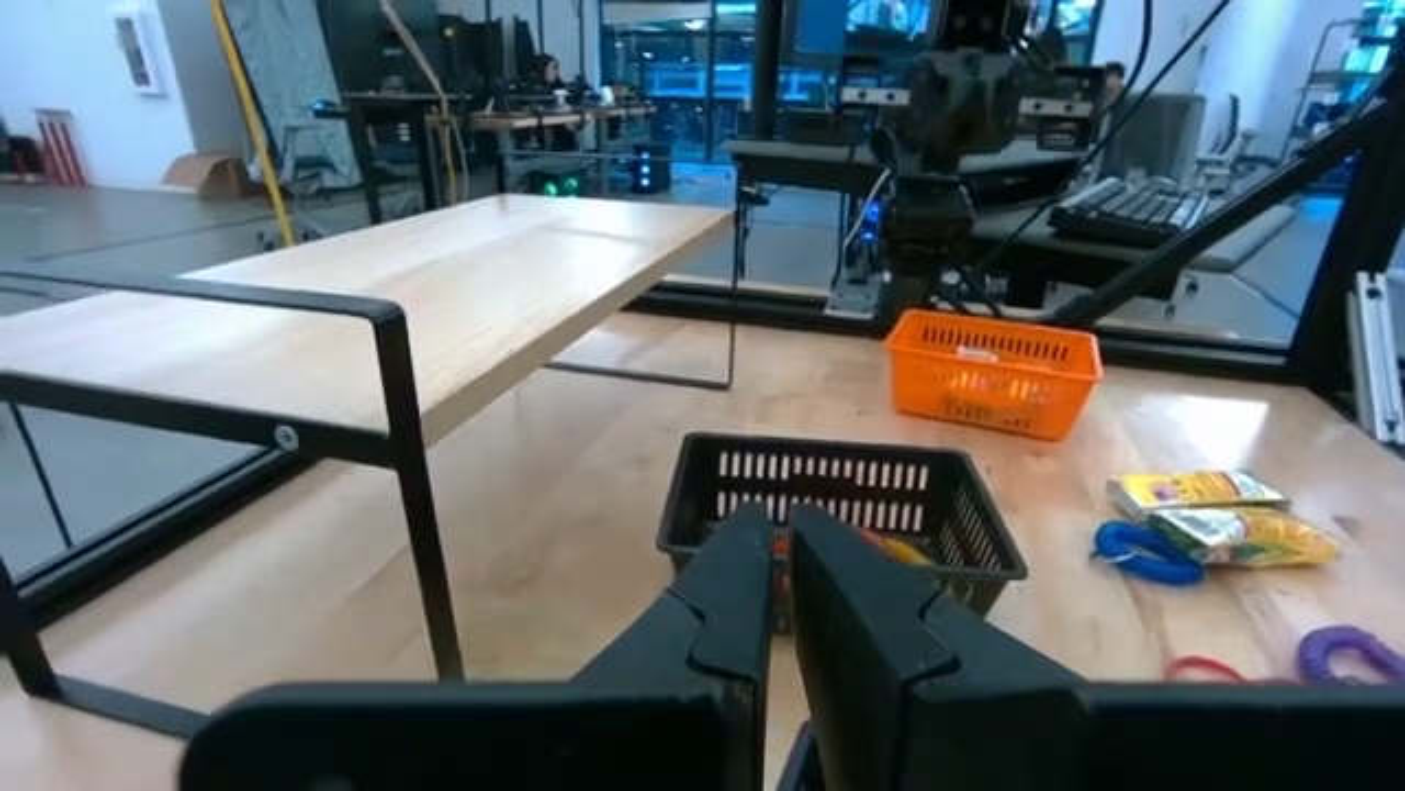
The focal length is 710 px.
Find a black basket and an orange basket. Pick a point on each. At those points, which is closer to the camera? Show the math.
Black basket: pixel (905, 493), depth ~ 39.3 cm
Orange basket: pixel (997, 374), depth ~ 52.4 cm
Compare the depths: 39.3 < 52.4
Closer to the camera: black basket
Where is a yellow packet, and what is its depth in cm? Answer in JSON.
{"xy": [1226, 537], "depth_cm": 37.2}
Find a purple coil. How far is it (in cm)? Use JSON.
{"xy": [1333, 638], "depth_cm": 33.0}
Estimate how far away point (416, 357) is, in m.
0.238
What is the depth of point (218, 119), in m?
4.529
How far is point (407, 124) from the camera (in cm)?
347.6
